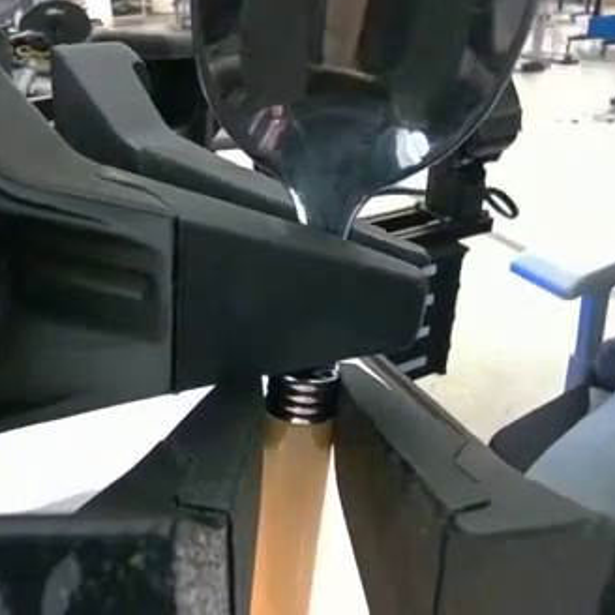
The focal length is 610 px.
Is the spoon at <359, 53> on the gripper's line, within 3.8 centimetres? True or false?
False.

